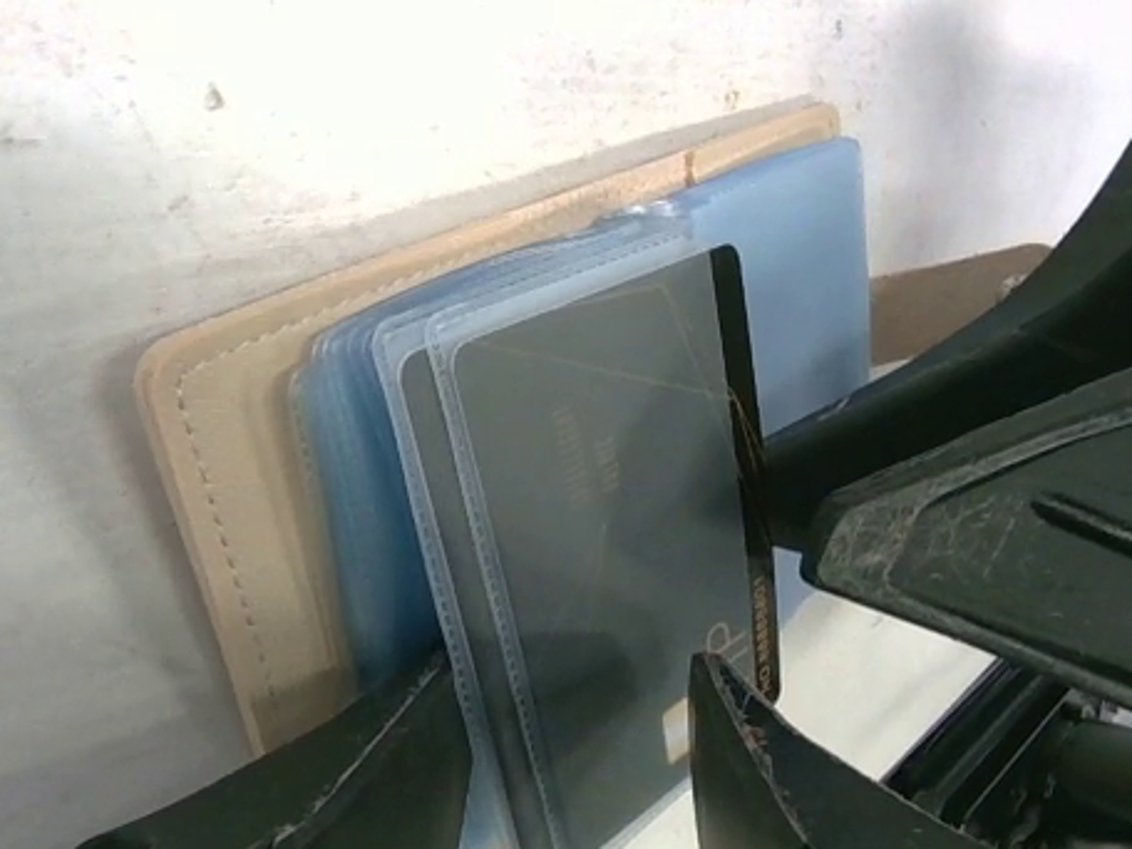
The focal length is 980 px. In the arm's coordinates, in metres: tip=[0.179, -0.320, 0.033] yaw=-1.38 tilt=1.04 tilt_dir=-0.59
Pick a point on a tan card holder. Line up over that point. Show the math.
Tan card holder: pixel (212, 383)
Where the gripper would land: (575, 669)
Offset right in the image: about -0.045 m
Offset up in the image: about 0.043 m
Image right, in the arm's axes = (cos(yaw), sin(yaw)) = (cos(-1.38), sin(-1.38)) = (0.190, -0.982)
Image up, in the arm's axes = (-sin(yaw), cos(yaw)) = (0.982, 0.190)
Move = offset right * image right + offset up * image up = -0.045 * (0.190, -0.982) + 0.043 * (0.982, 0.190) = (0.034, 0.052) m
New position = tip + move = (0.179, -0.320) + (0.034, 0.052) = (0.213, -0.268) m
Distance to move = sqrt(0.034^2 + 0.052^2) = 0.062 m
Lined up before moving (within 0.02 m)? 0.062 >= 0.02, so no
